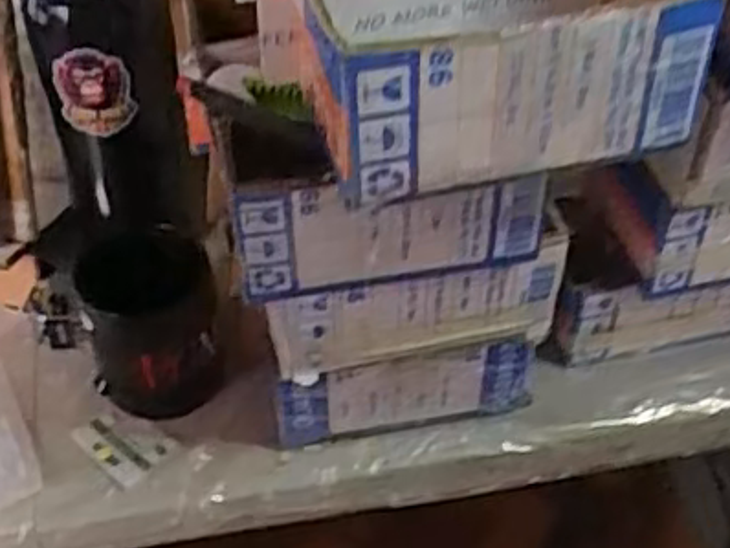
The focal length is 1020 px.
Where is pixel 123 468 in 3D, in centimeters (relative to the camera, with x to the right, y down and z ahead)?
(-14.7, 11.9, 61.5)

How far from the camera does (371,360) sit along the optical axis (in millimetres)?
564

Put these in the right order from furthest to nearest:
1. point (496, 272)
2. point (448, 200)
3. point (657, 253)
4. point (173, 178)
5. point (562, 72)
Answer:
point (173, 178), point (657, 253), point (496, 272), point (448, 200), point (562, 72)

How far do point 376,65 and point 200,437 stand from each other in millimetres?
353

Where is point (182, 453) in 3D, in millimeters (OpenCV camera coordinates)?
(-113, 111, 623)

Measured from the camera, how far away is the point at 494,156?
0.41 meters

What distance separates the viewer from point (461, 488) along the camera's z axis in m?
0.65

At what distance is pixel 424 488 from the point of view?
25.15 inches

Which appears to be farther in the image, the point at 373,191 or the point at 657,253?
the point at 657,253

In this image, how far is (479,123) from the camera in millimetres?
392

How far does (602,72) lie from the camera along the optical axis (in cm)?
40.0

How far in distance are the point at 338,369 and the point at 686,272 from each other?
0.21m

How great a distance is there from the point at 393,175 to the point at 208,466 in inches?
11.19

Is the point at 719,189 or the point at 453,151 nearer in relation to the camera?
the point at 453,151

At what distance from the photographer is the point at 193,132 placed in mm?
554

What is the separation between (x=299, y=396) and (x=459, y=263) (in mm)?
137

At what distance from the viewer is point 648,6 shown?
0.38 meters

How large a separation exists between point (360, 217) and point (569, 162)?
0.321 feet

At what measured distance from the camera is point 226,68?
0.49 m

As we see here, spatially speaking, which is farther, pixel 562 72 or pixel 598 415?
pixel 598 415

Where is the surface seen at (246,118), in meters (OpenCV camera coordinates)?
(-0.058, -0.076, 0.500)

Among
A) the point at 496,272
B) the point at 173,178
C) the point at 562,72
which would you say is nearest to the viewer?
the point at 562,72
